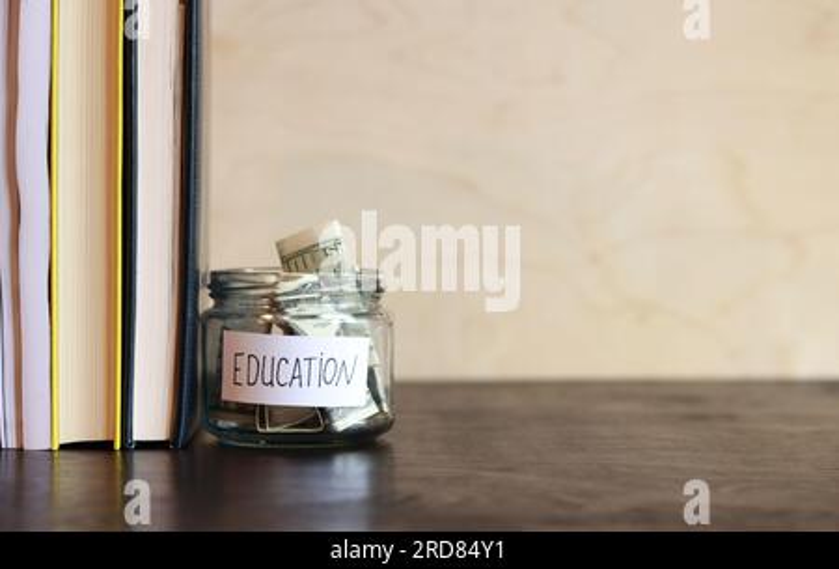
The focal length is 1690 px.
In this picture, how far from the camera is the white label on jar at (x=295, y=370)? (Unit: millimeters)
742 mm
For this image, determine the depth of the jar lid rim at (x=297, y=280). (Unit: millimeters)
763 mm
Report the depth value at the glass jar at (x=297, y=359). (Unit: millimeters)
743 mm
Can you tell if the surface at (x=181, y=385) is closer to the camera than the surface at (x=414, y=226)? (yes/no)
yes
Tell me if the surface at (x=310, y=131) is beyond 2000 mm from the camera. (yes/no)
no
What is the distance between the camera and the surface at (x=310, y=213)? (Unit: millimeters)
1024 mm
